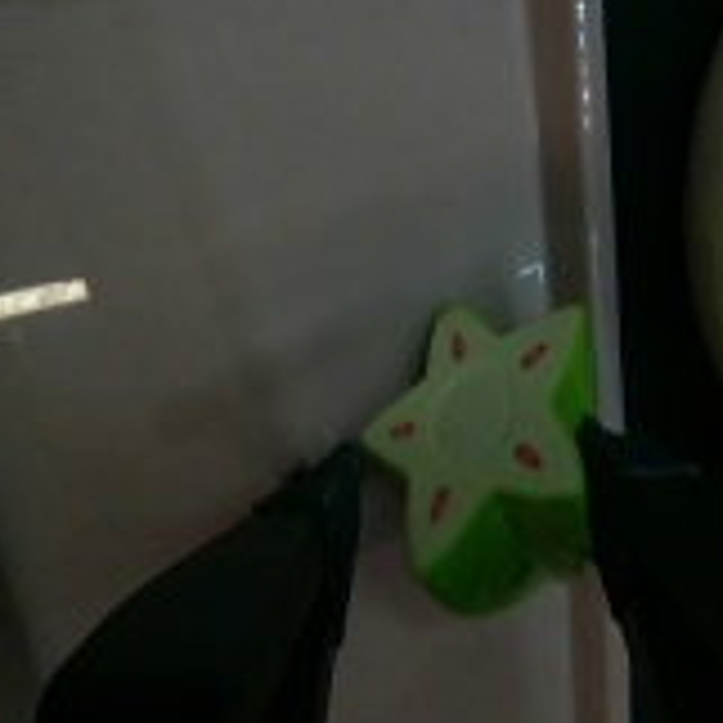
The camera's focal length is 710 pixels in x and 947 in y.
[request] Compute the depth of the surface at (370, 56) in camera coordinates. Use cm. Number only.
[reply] 14.1
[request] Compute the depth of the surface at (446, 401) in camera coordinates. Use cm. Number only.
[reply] 14.3
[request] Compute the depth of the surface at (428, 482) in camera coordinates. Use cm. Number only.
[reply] 13.8
